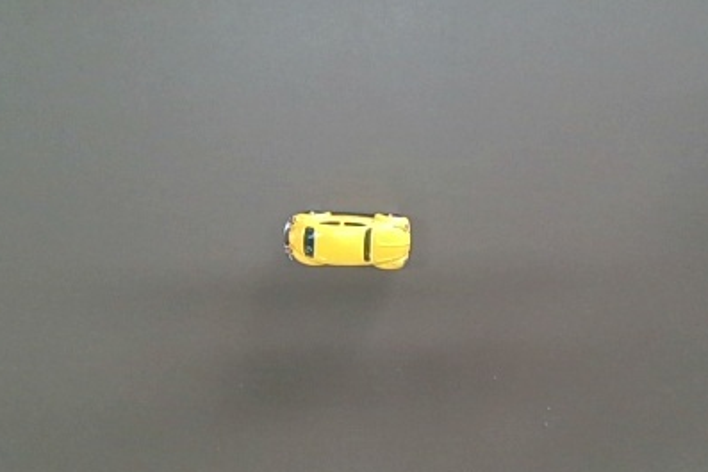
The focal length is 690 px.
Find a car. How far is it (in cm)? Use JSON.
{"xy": [346, 241], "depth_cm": 58.7}
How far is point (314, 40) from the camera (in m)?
0.59
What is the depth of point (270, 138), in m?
0.60
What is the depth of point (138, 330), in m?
0.63
